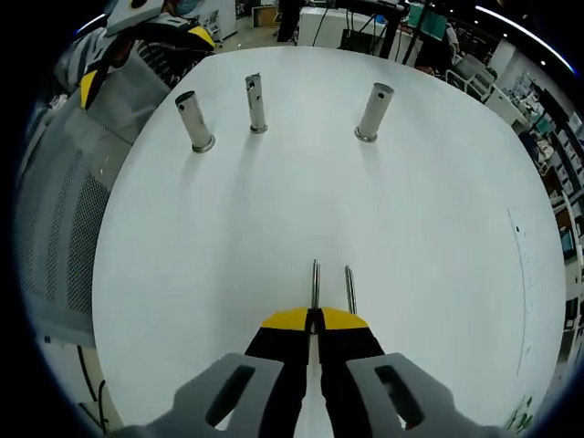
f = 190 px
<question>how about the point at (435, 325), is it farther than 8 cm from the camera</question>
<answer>Yes</answer>
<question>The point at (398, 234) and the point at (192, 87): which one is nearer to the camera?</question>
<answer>The point at (398, 234)</answer>
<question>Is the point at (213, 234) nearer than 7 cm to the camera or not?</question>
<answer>No</answer>
